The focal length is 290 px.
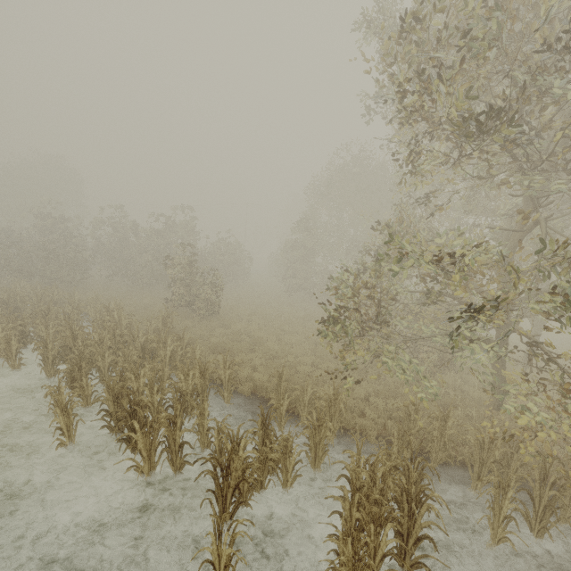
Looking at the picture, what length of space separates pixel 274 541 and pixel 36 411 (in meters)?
8.03

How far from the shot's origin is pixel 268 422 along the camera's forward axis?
6.53 m

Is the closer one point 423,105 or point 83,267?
point 423,105

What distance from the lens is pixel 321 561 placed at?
4.95 m

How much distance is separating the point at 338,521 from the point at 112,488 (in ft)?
15.9

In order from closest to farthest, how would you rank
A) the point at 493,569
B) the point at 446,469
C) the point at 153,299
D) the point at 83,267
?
the point at 493,569, the point at 446,469, the point at 153,299, the point at 83,267

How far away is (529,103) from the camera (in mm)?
4547

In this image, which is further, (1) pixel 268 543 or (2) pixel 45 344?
(2) pixel 45 344

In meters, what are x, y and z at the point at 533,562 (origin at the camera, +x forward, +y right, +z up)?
(5.10, 4.44, -4.95)

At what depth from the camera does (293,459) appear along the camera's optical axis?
6.02 m

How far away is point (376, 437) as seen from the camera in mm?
7945

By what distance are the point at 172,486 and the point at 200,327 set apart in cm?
855

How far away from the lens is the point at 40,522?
541 cm

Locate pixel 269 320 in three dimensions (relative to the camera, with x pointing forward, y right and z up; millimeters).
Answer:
(17469, -955, -2156)

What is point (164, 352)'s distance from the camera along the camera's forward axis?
393 inches

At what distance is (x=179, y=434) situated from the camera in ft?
20.1

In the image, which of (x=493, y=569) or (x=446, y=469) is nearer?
(x=493, y=569)

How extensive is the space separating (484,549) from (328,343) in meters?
4.81

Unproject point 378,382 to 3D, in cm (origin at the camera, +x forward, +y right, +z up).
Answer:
(1067, 349, -362)

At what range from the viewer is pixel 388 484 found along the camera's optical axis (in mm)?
4930

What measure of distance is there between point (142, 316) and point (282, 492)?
12.5 metres

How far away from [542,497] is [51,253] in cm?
2958

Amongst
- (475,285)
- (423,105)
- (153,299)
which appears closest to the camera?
(423,105)
